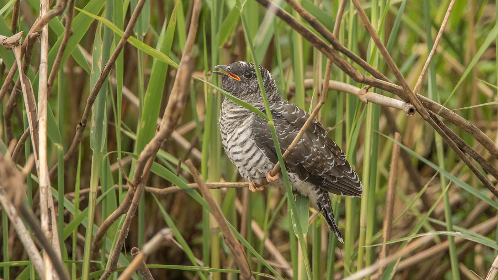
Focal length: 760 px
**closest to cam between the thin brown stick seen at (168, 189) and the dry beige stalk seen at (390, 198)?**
thin brown stick

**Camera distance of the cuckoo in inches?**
36.0

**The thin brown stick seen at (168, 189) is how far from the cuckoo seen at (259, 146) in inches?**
6.6

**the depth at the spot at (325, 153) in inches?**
36.4

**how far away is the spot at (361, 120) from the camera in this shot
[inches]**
32.3

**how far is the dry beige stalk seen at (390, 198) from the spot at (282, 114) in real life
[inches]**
6.6

